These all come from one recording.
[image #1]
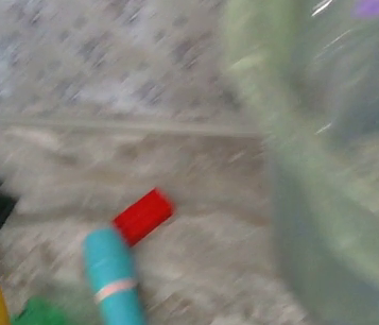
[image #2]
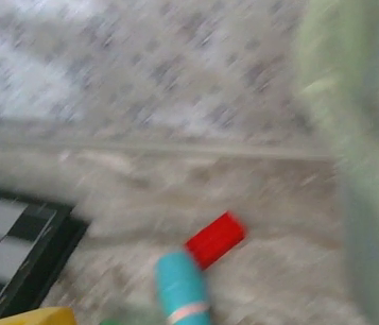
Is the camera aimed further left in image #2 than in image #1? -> Yes.
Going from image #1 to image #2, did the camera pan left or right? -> Left.
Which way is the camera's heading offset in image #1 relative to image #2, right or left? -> Right.
